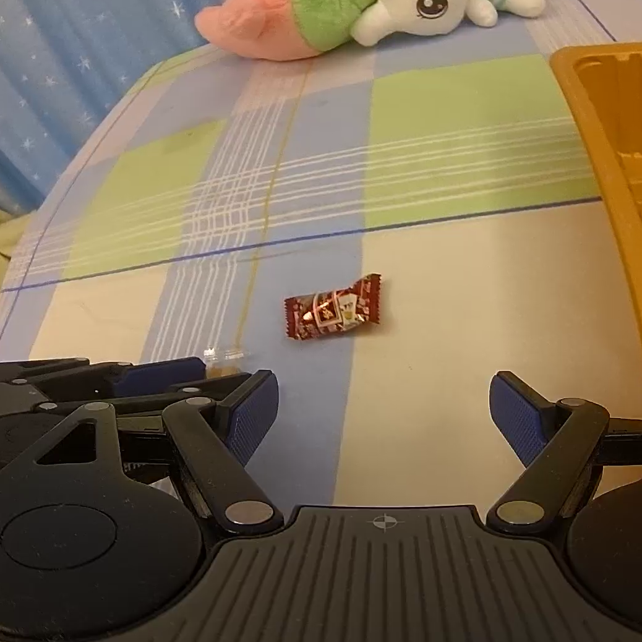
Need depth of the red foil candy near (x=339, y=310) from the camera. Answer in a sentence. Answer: The depth of the red foil candy near (x=339, y=310) is 23.2 cm.
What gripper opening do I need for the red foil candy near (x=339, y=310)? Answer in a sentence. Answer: A gripper closing on the red foil candy near (x=339, y=310) needs an opening of about 2.1 cm.
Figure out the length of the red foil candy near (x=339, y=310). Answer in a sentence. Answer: The physical length of the red foil candy near (x=339, y=310) comes to roughly 5.0 cm.
